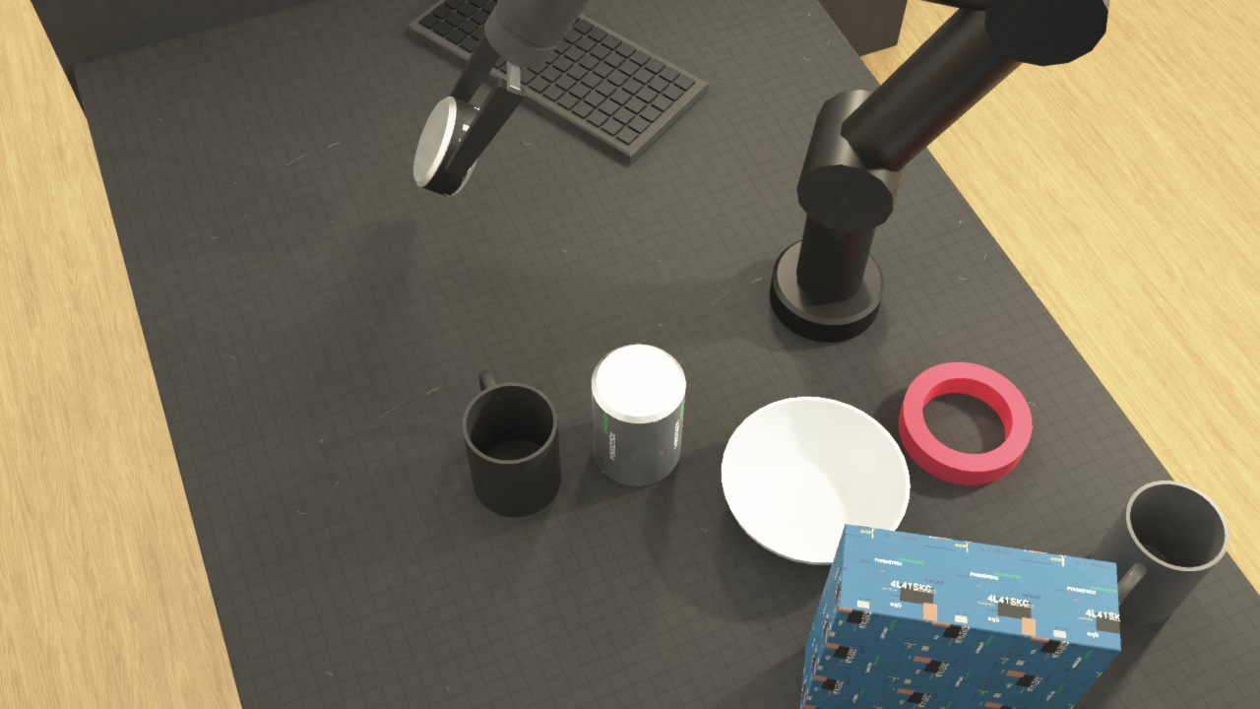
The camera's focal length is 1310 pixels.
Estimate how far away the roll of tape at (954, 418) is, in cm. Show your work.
Physical span ≈ 10.6 cm
Edges: (906, 394), (1022, 452)
Span in pixels = sqrt((1022 - 906)^2 + (452 - 394)^2) = 130 px
Depth = focal length * physical span / span in pixels = 1310 * 10.6 / 130 = 106.8 cm
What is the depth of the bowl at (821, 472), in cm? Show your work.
Physical span ≈ 14.7 cm
Edges: (735, 518), (890, 436)
Span in pixels = sqrt((890 - 735)^2 + (518 - 436)^2) = 175 px
Depth = focal length * physical span / span in pixels = 1310 * 14.7 / 175 = 110.0 cm
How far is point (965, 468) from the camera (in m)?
1.078
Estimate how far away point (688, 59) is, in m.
1.379
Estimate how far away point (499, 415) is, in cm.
107.3
